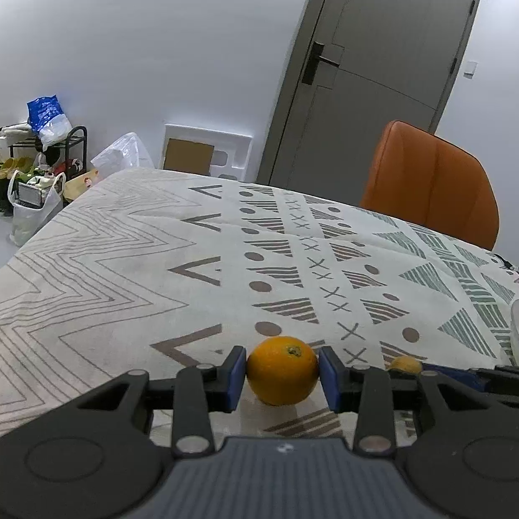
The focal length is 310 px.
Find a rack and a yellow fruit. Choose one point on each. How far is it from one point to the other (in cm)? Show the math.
Rack: at (72, 140), depth ≈ 123.3 cm
Yellow fruit: at (282, 369), depth ≈ 13.2 cm
Offset across the image ≈ 134.9 cm
Depth offset = 123.3 − 13.2 = 110.1 cm
Total distance = √(offset across the image² + depth offset²) = √(134.9² + 110.1²) = 174.1 cm
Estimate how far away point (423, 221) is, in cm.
78.3
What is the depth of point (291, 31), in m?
1.168
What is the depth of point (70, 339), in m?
0.160
